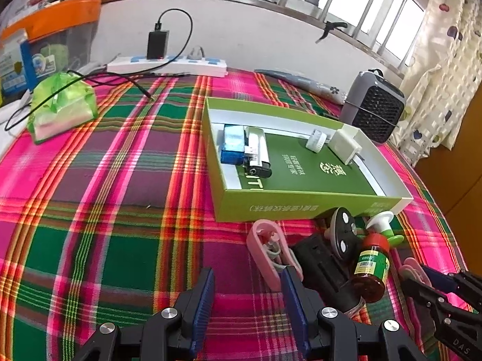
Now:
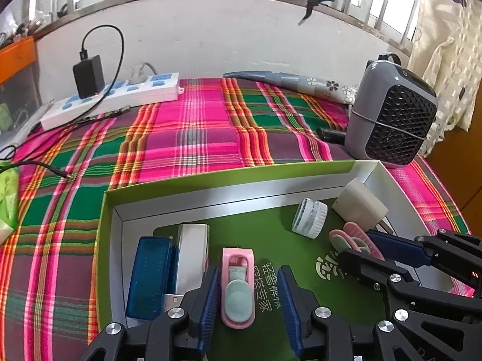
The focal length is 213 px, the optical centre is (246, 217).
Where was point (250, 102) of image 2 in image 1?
[275, 90]
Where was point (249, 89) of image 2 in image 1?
[273, 83]
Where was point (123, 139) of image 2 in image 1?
[192, 88]
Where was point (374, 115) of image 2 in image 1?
[358, 103]
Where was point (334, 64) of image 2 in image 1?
[339, 78]
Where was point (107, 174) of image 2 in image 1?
[185, 102]
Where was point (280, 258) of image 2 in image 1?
[299, 156]
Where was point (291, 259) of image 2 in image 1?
[305, 158]
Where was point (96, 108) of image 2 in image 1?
[161, 67]
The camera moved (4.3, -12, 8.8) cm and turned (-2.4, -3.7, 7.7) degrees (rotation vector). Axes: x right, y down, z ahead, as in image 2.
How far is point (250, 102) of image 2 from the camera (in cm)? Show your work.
Match in image 1: (275, 90)
Lens distortion: too large to triangulate
Estimated depth: about 28.8 cm
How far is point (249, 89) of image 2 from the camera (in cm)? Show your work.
Match in image 1: (273, 83)
Lens distortion: too large to triangulate
Estimated depth: about 32.3 cm
